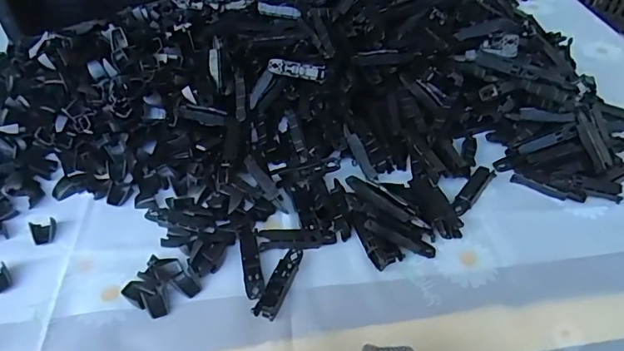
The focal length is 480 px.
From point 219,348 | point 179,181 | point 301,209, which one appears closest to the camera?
point 219,348

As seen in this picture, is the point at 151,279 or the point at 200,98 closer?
the point at 151,279

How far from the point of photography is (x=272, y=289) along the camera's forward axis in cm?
37.0

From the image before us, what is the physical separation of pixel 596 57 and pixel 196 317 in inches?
22.76

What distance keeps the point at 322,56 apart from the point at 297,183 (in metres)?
0.148

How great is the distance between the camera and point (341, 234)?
416 millimetres

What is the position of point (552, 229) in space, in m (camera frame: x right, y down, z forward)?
(0.209, 0.047, 0.417)

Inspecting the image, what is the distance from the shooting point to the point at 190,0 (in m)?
0.595

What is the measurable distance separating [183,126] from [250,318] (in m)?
0.218

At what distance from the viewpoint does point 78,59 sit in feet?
1.700

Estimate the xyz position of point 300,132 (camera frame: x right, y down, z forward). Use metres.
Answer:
(-0.011, -0.043, 0.481)

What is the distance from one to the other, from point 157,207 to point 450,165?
273mm

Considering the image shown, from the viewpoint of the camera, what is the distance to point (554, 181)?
43.8 cm

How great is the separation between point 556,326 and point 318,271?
18.3cm

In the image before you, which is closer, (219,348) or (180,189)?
(219,348)

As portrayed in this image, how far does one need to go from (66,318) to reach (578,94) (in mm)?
510

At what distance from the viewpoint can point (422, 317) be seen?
0.364 m

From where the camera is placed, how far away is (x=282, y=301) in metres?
0.365

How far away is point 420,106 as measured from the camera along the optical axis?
0.493m

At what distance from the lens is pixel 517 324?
1.184ft

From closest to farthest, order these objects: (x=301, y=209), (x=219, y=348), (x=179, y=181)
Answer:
(x=219, y=348), (x=301, y=209), (x=179, y=181)

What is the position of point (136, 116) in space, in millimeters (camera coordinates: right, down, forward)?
(-175, -59, 479)

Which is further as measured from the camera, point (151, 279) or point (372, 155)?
point (372, 155)
